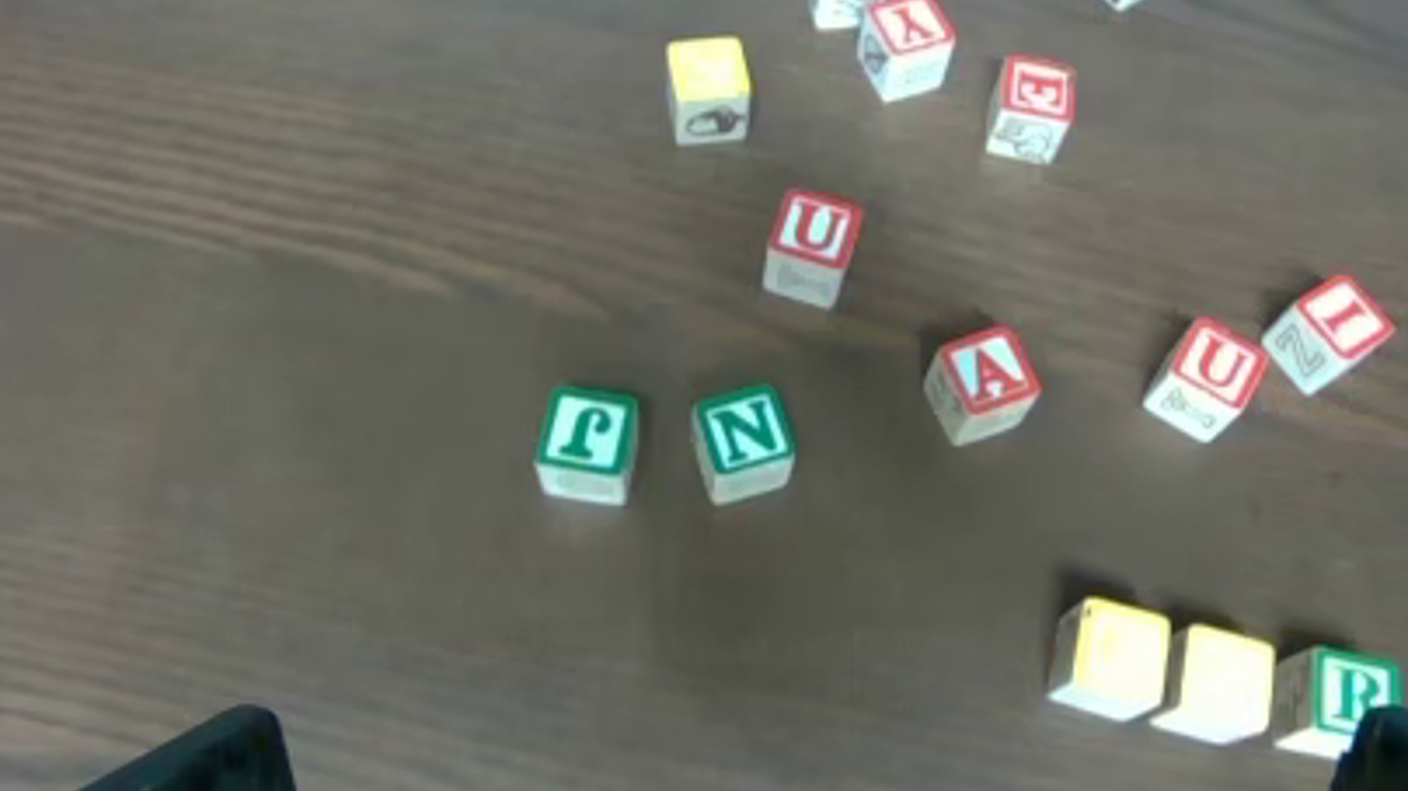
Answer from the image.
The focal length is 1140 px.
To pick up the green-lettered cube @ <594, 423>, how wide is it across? 3.3 cm
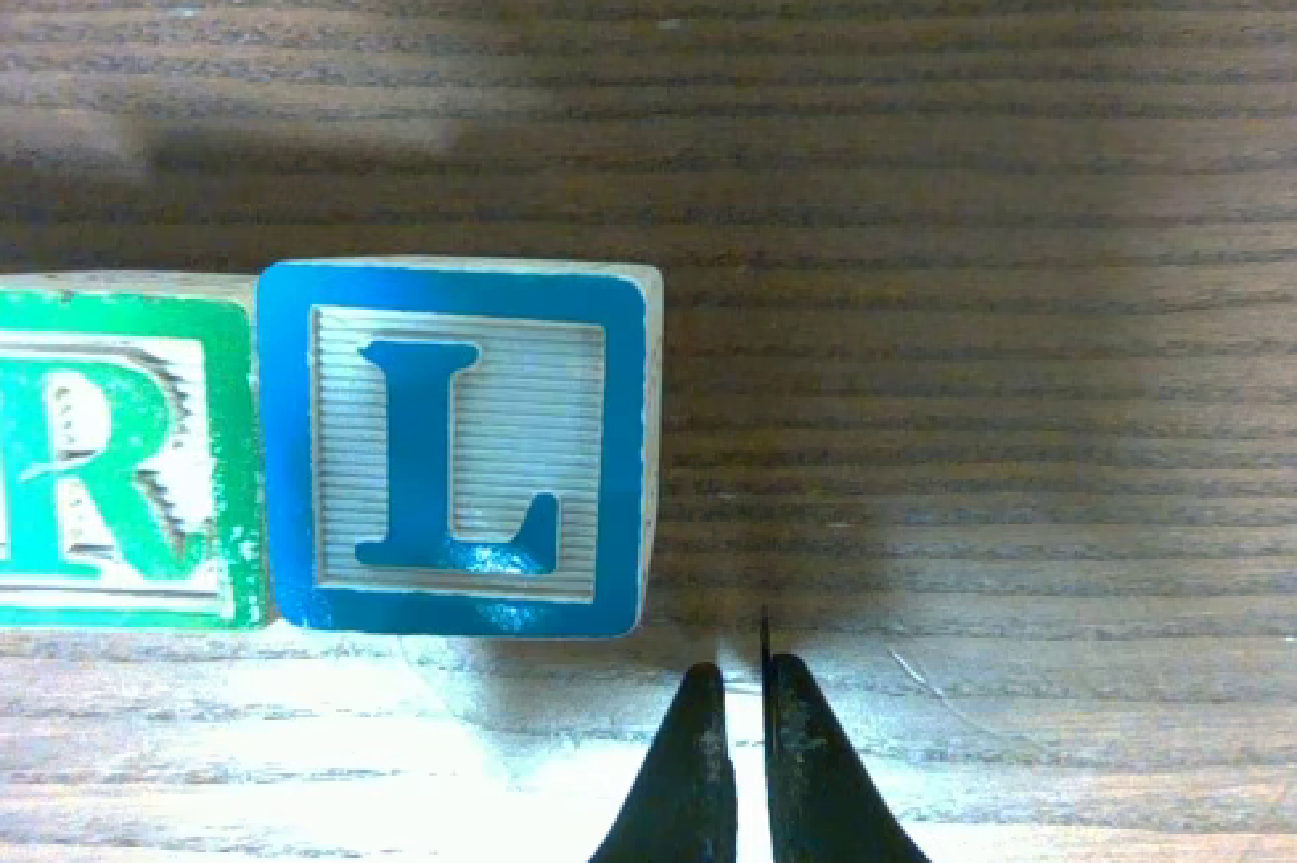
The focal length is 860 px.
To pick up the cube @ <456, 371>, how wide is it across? 3.0 cm
